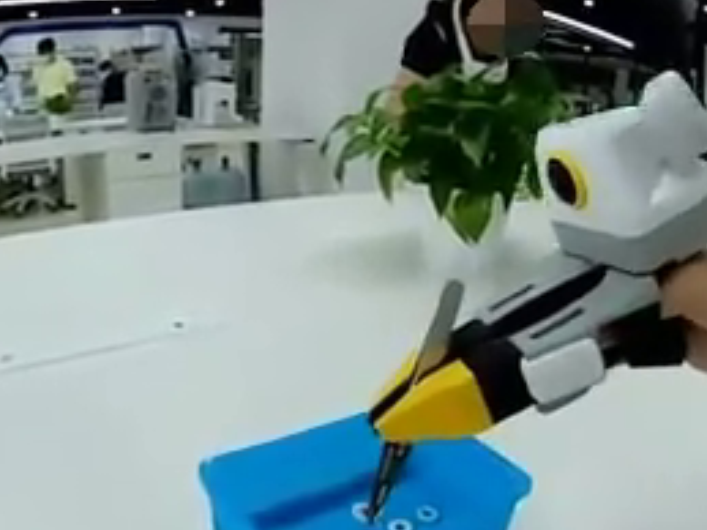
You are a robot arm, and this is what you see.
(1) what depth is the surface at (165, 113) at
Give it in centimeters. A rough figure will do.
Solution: Roughly 318 cm.
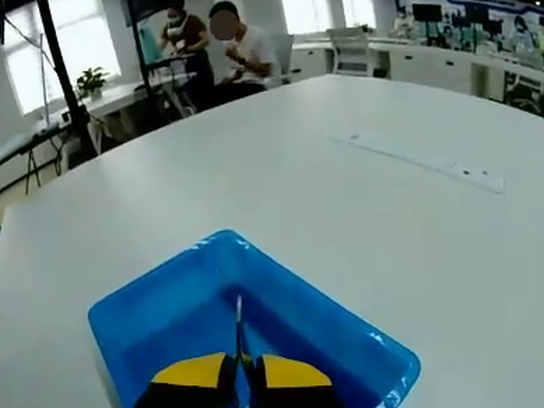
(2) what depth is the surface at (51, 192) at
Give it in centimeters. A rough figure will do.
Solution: Roughly 49 cm.
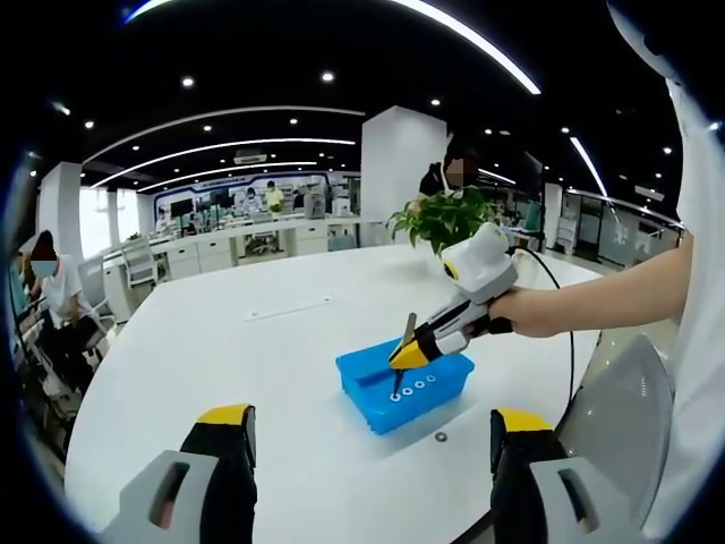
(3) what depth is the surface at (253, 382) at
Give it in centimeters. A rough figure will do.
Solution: Roughly 33 cm.
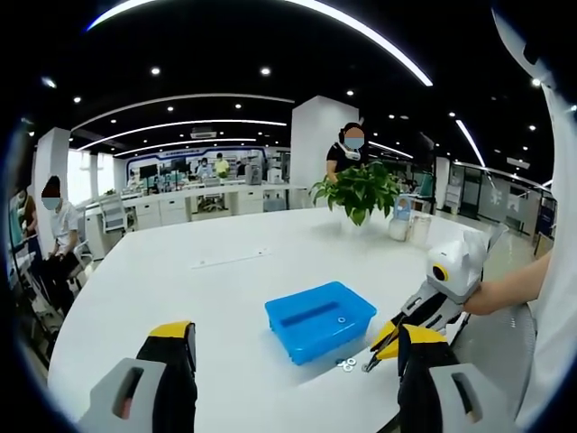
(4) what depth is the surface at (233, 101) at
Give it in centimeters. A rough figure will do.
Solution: Roughly 323 cm.
